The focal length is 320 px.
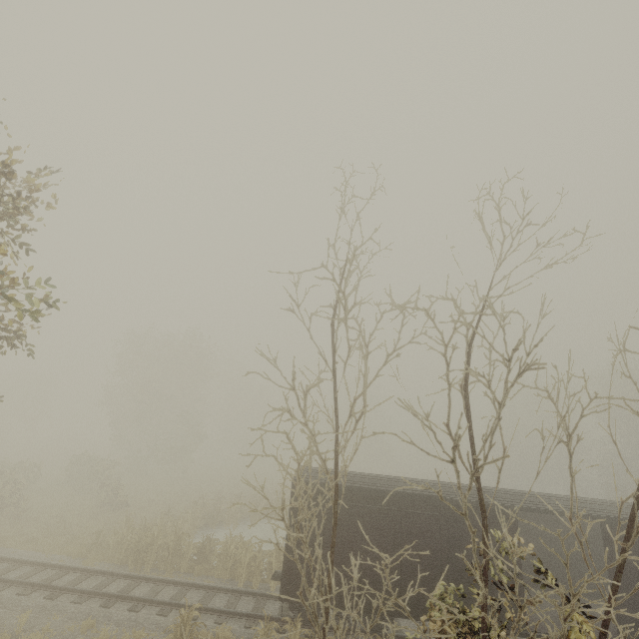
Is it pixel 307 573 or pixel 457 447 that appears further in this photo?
pixel 307 573

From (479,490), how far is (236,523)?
23102mm

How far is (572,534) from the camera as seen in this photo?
13664 mm

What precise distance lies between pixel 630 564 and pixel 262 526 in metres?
21.5

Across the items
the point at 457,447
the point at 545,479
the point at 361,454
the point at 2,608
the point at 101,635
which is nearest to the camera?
the point at 457,447

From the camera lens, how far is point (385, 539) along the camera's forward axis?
11.0 m

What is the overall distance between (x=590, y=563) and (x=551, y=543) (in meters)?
1.55

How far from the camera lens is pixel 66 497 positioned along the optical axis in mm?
23969

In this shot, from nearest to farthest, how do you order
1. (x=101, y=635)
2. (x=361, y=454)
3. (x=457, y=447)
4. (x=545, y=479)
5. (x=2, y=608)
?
1. (x=457, y=447)
2. (x=101, y=635)
3. (x=2, y=608)
4. (x=545, y=479)
5. (x=361, y=454)

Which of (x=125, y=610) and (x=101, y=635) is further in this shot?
(x=125, y=610)

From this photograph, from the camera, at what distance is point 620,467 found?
34312 millimetres

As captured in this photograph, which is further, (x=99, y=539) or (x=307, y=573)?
(x=99, y=539)

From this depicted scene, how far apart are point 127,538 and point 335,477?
14731 mm

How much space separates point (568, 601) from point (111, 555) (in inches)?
736

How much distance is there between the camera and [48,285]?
4.49 m

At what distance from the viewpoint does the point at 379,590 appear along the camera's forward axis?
10.6 m
